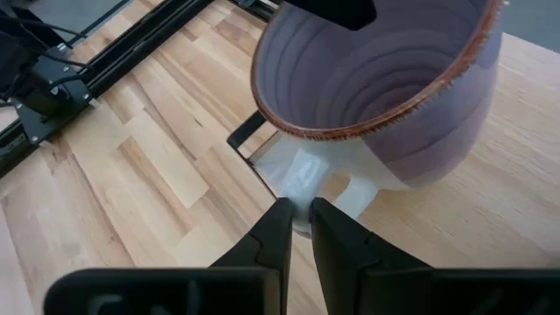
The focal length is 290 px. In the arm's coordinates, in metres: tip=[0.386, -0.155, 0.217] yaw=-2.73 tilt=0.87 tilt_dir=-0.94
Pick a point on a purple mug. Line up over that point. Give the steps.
Purple mug: at (374, 93)
Where the gripper would land: (342, 271)
Offset right in the image: about 0.037 m
Offset up in the image: about 0.072 m
Image right, in the arm's axes = (cos(yaw), sin(yaw)) = (cos(-2.73), sin(-2.73)) = (-0.916, -0.400)
Image up, in the arm's axes = (-sin(yaw), cos(yaw)) = (0.400, -0.916)
Move = offset right * image right + offset up * image up = 0.037 * (-0.916, -0.400) + 0.072 * (0.400, -0.916) = (-0.005, -0.081) m
New position = tip + move = (0.386, -0.155) + (-0.005, -0.081) = (0.381, -0.236) m
Distance to move = sqrt((-0.005)^2 + (-0.081)^2) = 0.081 m
Lined up before the move (within 0.02 m)? 0.081 >= 0.02, so no
